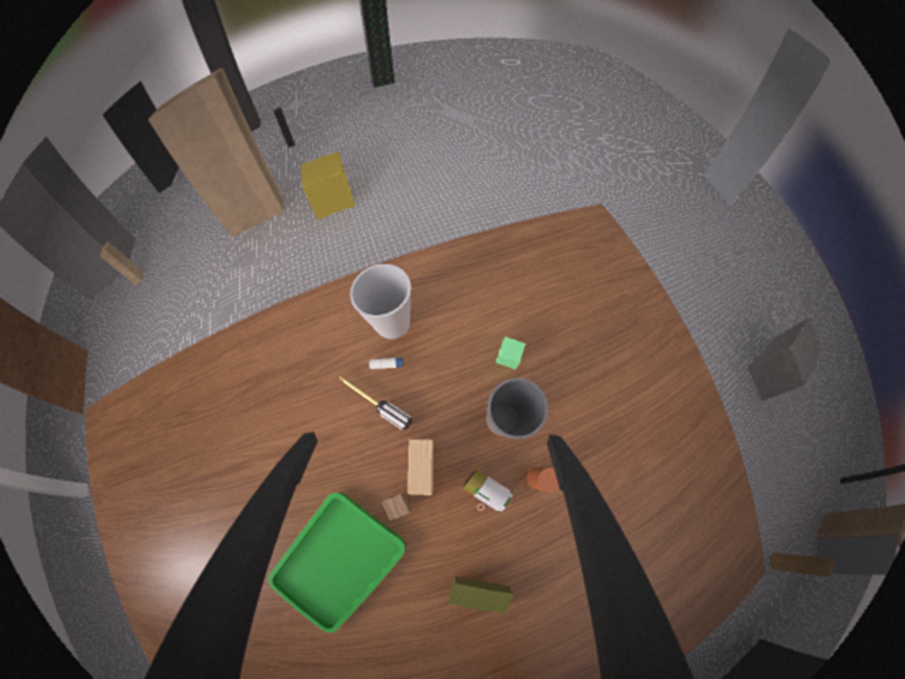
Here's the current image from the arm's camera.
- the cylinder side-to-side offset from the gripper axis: 11.9 cm to the right.
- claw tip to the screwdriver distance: 32.9 cm.
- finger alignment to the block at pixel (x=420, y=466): 3.4 cm to the left / 23.7 cm down.
